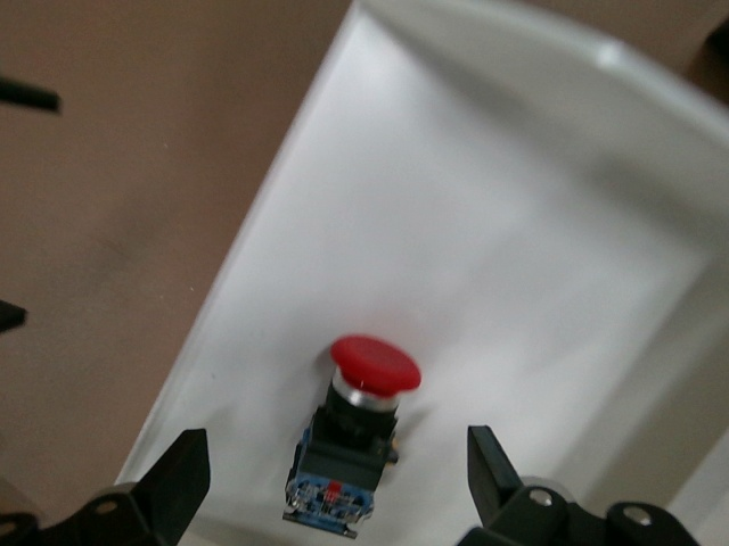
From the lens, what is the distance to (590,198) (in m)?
0.203

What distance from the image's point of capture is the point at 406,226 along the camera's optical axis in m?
0.195

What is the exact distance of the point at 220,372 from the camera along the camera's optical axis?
0.199 metres

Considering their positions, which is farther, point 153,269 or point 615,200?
point 153,269

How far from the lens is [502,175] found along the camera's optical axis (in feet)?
0.654

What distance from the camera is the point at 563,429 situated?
8.62 inches

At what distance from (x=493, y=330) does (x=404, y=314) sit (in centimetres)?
4.4

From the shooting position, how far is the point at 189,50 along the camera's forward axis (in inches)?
12.17

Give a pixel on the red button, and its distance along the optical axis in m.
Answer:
(374, 367), 0.184 m

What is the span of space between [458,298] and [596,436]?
0.329ft

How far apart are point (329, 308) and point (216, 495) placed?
0.375ft

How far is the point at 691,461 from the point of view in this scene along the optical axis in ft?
0.666

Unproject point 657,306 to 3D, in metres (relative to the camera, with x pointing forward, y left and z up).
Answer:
(0.202, -0.134, -0.015)

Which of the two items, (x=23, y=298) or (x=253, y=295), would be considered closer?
(x=253, y=295)

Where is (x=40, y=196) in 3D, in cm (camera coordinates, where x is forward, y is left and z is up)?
(32.8, 24.6, 5.9)

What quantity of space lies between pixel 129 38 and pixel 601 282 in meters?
0.341

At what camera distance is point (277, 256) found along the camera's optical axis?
0.189 metres

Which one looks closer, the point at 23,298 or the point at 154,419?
the point at 154,419
